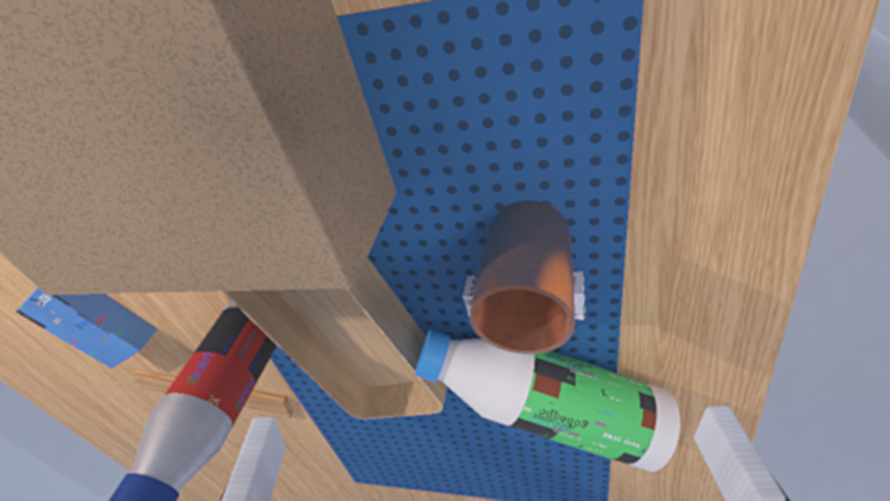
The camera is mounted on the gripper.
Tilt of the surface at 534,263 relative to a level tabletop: 90°
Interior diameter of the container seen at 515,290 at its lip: 0.041m
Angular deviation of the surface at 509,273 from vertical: 0°
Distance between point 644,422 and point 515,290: 0.120m
